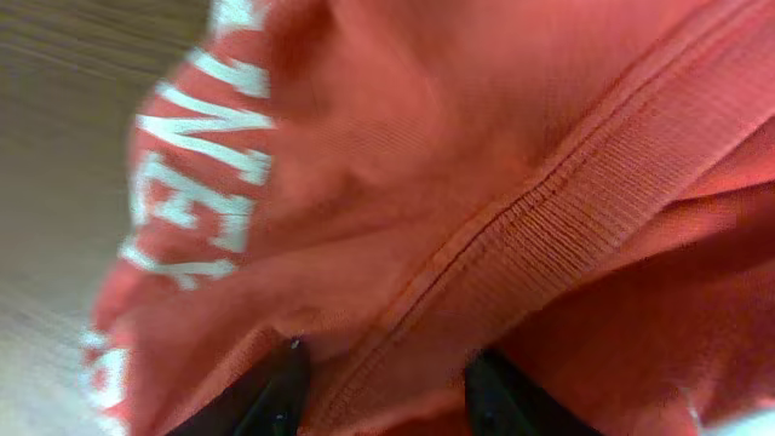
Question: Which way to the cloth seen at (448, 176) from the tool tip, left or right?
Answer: Right.

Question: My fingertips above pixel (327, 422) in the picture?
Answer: Yes.

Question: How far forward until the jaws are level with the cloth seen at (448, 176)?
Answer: 0.02 m.

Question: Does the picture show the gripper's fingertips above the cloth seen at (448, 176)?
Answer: No.

